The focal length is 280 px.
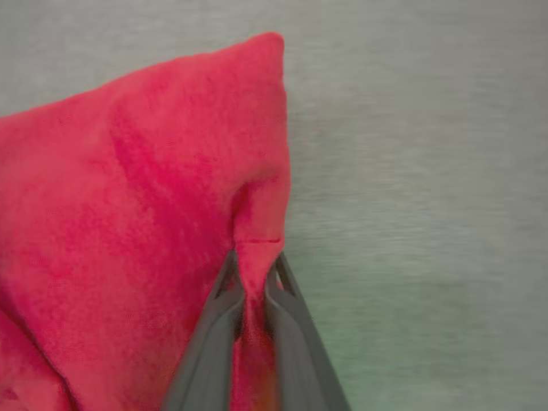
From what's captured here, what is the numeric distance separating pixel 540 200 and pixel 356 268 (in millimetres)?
97

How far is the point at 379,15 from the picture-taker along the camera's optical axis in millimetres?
172

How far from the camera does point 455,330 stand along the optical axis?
0.433 feet

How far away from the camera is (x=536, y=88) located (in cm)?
16.0

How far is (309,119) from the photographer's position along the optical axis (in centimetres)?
15.3

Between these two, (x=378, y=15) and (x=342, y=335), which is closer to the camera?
(x=342, y=335)

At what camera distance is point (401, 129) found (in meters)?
0.15

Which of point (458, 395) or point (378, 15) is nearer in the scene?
point (458, 395)

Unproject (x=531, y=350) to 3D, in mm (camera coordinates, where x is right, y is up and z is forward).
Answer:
(116, -65, 132)

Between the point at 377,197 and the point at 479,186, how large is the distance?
0.05 meters

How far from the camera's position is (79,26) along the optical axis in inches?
6.66

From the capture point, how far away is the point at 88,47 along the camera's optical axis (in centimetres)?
16.4

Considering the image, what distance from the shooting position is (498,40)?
6.65 inches

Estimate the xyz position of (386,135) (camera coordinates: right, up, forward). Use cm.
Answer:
(5.8, 3.6, 15.0)

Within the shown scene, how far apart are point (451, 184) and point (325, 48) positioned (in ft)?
0.33

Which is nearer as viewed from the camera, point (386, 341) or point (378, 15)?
point (386, 341)

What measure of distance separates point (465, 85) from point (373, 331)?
0.454ft

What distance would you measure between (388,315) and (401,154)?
0.08m

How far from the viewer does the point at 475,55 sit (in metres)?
0.17

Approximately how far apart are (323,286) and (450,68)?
0.14 metres

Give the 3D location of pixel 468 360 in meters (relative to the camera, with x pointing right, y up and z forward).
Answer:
(0.087, -0.069, 0.130)
